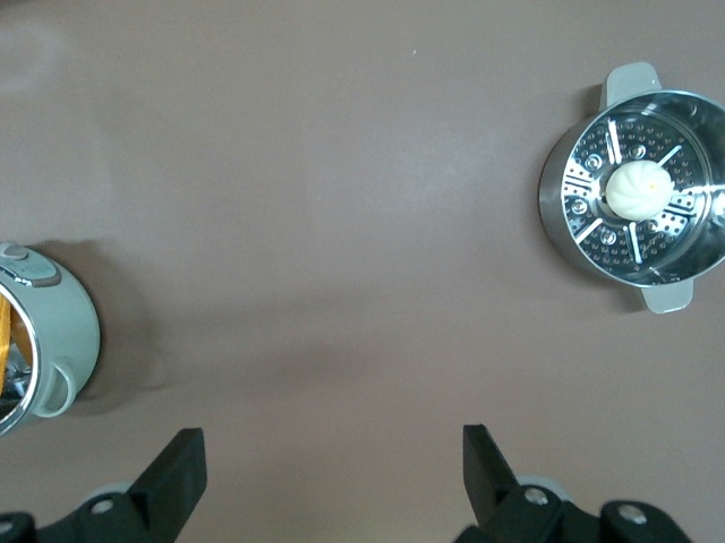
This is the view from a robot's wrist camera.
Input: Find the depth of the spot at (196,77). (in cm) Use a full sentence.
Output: Looking through the camera, the spot at (196,77) is about 59.4 centimeters away.
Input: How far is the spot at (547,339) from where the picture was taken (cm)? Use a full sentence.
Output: Looking through the camera, the spot at (547,339) is about 62.0 centimeters away.
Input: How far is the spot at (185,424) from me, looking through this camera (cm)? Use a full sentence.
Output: The spot at (185,424) has a depth from the camera of 64.6 centimeters.
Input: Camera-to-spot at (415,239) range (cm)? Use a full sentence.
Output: The spot at (415,239) appears at a camera distance of 61.2 centimeters.
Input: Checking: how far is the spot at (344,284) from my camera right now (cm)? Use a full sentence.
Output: Measured from the camera, the spot at (344,284) is 62.2 centimeters away.
